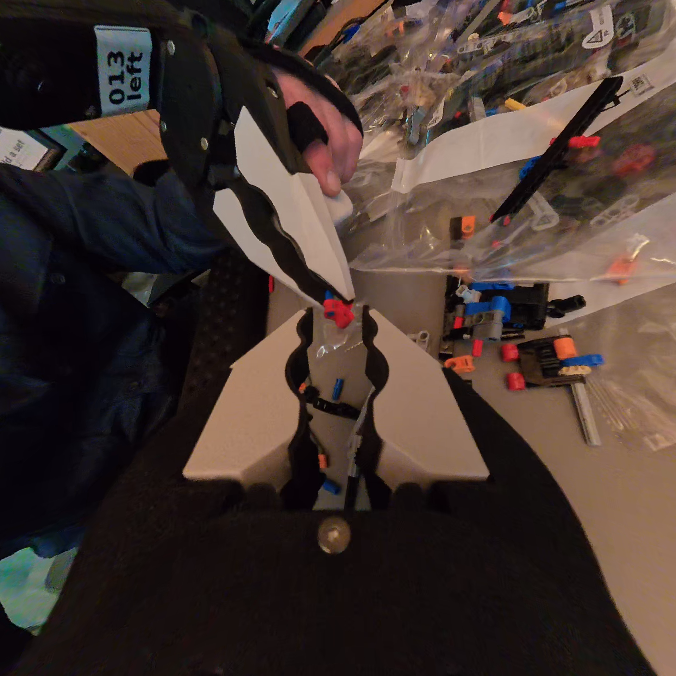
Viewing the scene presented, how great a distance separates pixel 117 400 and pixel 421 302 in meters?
0.38

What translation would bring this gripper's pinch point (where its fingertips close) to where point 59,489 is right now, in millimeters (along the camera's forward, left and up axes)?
(143, 291, -172)

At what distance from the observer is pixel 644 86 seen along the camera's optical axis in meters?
0.15

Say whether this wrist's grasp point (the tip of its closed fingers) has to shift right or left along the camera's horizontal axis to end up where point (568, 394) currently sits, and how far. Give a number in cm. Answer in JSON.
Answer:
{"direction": "right", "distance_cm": 11.3}

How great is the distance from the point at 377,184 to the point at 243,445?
0.29 metres

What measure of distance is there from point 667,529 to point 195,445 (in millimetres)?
169

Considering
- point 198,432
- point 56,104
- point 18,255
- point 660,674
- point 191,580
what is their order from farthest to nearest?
point 18,255 → point 56,104 → point 660,674 → point 198,432 → point 191,580

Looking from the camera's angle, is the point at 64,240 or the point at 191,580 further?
the point at 64,240

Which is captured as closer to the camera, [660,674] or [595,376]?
[660,674]

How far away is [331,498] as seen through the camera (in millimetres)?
179

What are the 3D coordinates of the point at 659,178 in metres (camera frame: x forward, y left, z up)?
(0.148, -0.167, 0.083)

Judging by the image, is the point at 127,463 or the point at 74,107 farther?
the point at 127,463

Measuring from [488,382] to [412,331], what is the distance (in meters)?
0.06

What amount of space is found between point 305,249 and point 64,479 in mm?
370

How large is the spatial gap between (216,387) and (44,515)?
14.36 inches

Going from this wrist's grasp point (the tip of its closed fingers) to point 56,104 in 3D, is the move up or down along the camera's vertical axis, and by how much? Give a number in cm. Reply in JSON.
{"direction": "up", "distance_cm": 8.7}

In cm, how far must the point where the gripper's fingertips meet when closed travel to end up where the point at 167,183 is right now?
32.9

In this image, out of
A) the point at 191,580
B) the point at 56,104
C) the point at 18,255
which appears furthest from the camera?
the point at 18,255

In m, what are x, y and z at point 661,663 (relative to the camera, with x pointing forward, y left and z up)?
(0.095, -0.109, -0.109)

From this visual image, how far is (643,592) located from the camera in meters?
0.10

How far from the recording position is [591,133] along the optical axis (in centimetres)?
16.3

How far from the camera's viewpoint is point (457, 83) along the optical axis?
244 mm

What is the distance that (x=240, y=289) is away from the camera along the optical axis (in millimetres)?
308

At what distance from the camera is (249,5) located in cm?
330.5

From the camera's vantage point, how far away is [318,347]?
0.24 meters

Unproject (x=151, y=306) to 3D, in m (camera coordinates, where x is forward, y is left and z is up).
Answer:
(0.736, 0.484, 0.083)

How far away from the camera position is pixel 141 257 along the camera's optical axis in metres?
0.40
